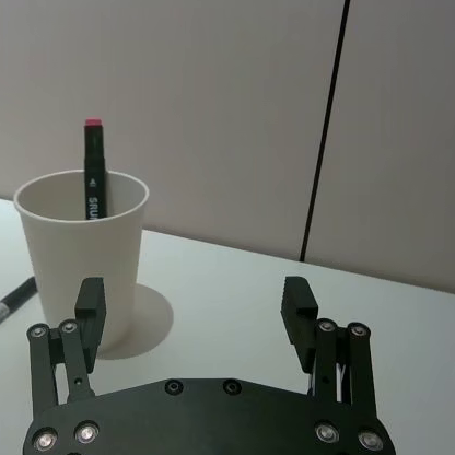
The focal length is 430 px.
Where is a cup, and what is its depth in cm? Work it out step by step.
Position in the image: (73, 248)
Edges: (28, 249), (136, 263)
Apparent span = sqrt((136 - 28)^2 + (263 - 249)^2) = 109 px
Actual span: about 7.1 cm
Depth = focal length * actual span / apparent span = 430 * 7.1 / 109 = 28.0 cm
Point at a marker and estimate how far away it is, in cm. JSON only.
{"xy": [95, 172], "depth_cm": 30.7}
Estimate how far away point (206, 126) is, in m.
0.412
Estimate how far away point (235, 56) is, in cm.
37.8
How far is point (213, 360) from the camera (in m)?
0.303
